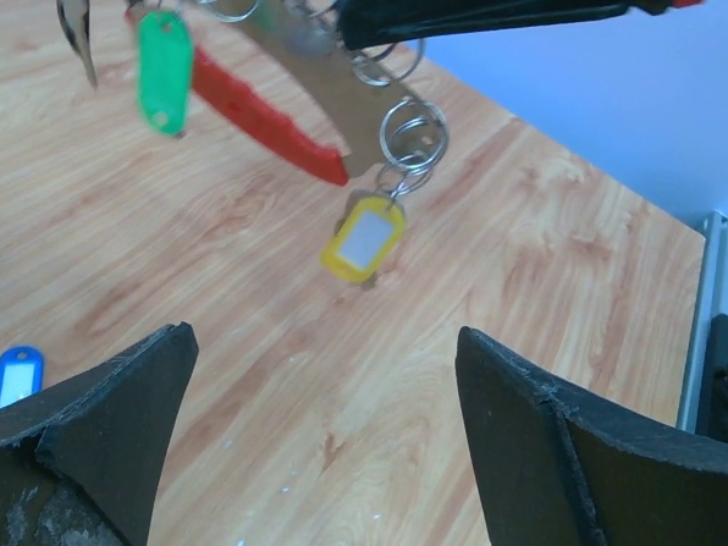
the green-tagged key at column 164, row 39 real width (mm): 18
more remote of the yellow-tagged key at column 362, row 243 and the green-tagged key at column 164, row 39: yellow-tagged key
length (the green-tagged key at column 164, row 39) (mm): 40
